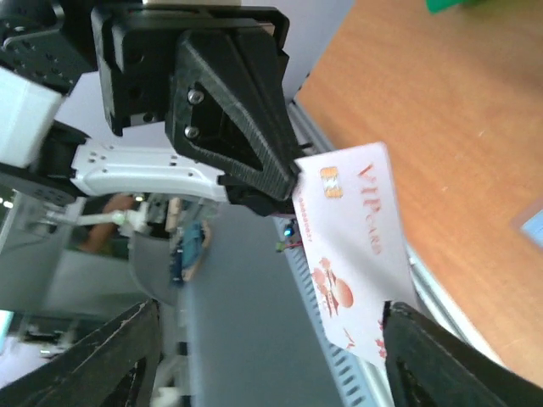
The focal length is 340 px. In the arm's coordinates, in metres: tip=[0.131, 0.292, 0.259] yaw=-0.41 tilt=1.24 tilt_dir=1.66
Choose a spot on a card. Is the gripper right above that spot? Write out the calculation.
Card: at (352, 246)
Spot straight below the gripper: right of the image
Gap right in the image ≈ 0.005 m (as if seen from straight overhead; perspective puts the point's pixel left of the landing spot)
Gap up in the image ≈ 0.028 m
Image right, in the arm's axes = (cos(yaw), sin(yaw)) = (cos(-0.41), sin(-0.41)) = (0.917, -0.399)
Image up, in the arm's axes = (-sin(yaw), cos(yaw)) = (0.399, 0.917)
Move = gap right · image right + gap up · image up = 0.005 · (0.917, -0.399) + 0.028 · (0.399, 0.917) = (0.016, 0.024) m
New position = tip + move = (0.131, 0.292) + (0.016, 0.024) = (0.147, 0.316) m
Length of the move = √(0.016² + 0.024²) = 0.029 m
Lined up (within 0.02 m)? 0.029 ≥ 0.02, so no
